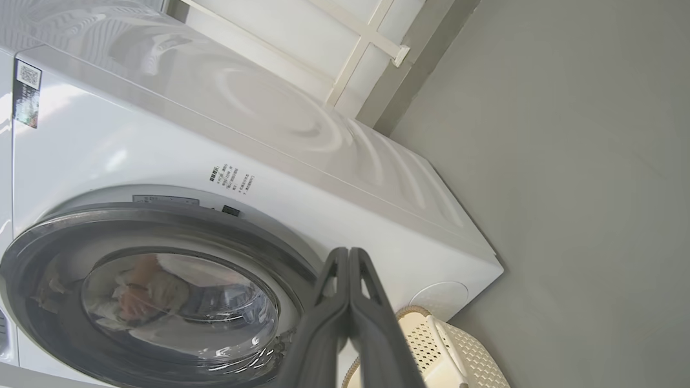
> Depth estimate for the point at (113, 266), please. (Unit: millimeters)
Estimated at 410 millimeters.
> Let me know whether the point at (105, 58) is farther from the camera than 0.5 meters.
No.
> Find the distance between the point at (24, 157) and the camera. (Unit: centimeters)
It's roughly 31.1 centimeters from the lens.
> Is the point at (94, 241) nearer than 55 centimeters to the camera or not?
Yes.
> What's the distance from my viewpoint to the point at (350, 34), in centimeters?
The point at (350, 34) sits about 102.9 centimeters away.
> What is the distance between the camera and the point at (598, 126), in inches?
The point at (598, 126) sits about 18.5 inches away.
